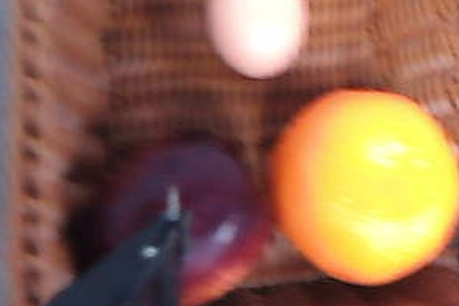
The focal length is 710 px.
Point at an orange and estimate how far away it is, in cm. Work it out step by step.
Position in the image: (366, 183)
Opposite edges: (366, 90), (366, 284)
Span in the image = 284 − 90 = 194 px
Actual span ≈ 7.5 cm
Depth = focal length × actual span ÷ span in the image = 710 × 7.5 ÷ 194 = 27.4 cm
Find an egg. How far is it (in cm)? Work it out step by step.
Position in the image: (254, 10)
Opposite edges: (205, 14), (306, 14)
Span in the image = 306 − 205 = 101 px
Actual span ≈ 4.4 cm
Depth = focal length × actual span ÷ span in the image = 710 × 4.4 ÷ 101 = 30.9 cm
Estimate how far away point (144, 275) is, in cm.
10.0
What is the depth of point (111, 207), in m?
0.247
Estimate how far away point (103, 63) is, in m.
0.311
